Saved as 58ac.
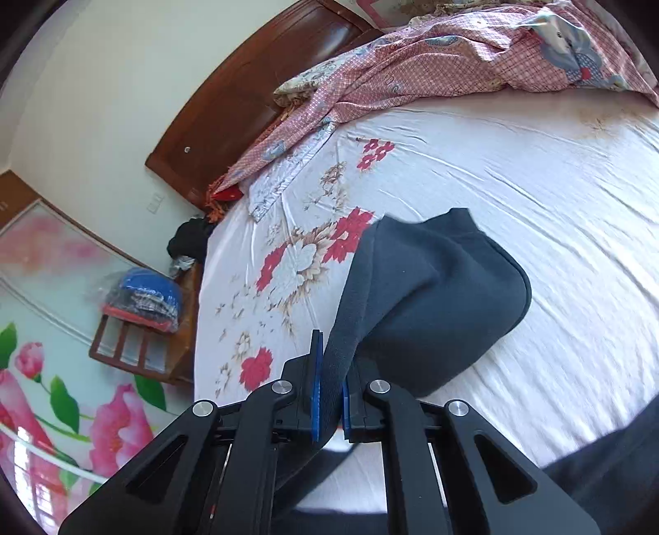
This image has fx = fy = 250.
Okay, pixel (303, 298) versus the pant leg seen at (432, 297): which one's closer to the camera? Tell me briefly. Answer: That's the pant leg seen at (432, 297).
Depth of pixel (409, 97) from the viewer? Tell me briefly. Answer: Depth: 49.0 cm.
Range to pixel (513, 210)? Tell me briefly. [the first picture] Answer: Roughly 23.9 cm.
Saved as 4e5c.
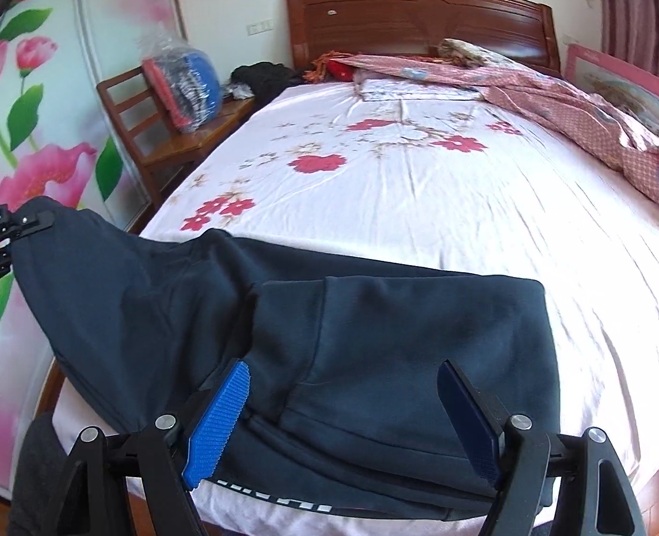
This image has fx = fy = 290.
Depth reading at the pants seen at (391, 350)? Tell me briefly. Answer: 20.4 cm, roughly.
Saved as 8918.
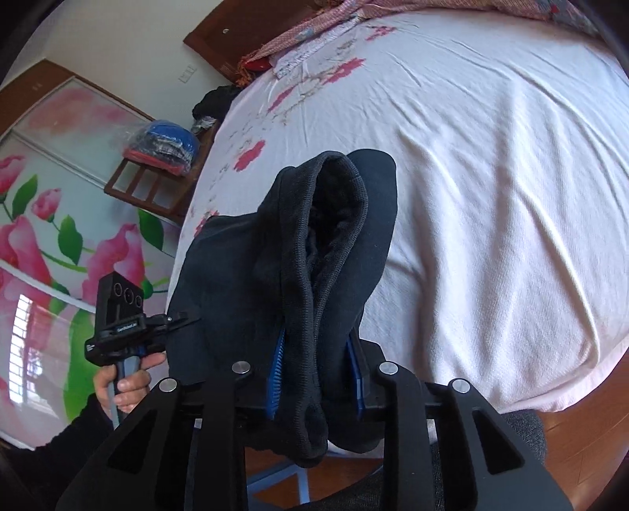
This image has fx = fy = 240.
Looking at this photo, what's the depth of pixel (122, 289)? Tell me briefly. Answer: It's 23.5 cm away.
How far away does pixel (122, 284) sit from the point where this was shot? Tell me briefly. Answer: Around 23.8 cm.
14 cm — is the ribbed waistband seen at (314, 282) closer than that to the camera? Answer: Yes.
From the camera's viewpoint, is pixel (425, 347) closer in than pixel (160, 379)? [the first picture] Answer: Yes.
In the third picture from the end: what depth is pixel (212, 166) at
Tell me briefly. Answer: It's about 144.2 cm away.
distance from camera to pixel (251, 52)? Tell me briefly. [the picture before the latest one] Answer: I'd estimate 152.4 cm.
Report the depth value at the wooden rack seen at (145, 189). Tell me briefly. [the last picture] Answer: That's 114.1 cm.
